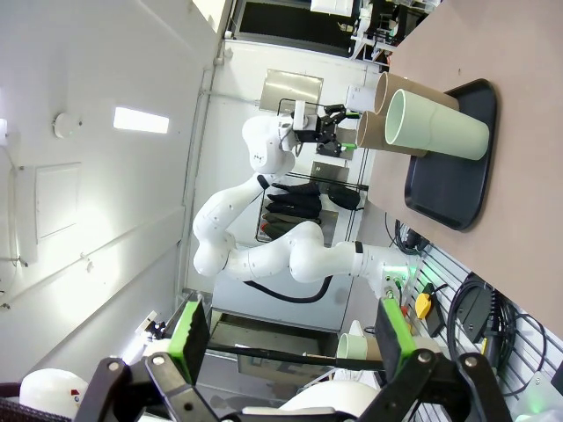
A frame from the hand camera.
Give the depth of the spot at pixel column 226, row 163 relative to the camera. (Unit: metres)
Around 4.571 metres.
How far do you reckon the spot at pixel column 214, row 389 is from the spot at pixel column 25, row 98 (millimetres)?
I get 2998 millimetres.
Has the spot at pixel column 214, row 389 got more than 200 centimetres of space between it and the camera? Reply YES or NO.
YES
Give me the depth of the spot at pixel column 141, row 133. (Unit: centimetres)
270.4 centimetres.
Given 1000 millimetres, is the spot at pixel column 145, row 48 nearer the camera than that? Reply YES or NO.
NO
